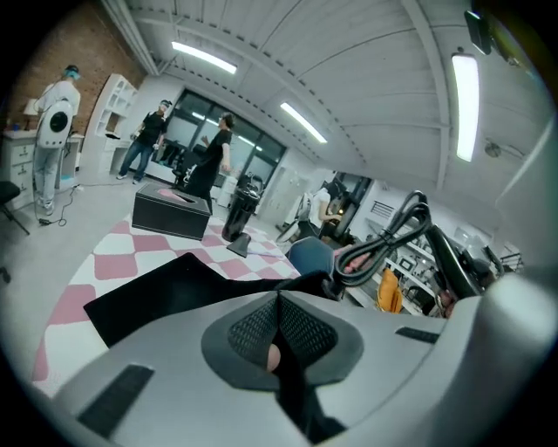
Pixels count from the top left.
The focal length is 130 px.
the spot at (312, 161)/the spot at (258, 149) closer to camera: the spot at (258, 149)
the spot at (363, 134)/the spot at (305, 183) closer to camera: the spot at (363, 134)
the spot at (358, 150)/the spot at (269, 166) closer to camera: the spot at (358, 150)
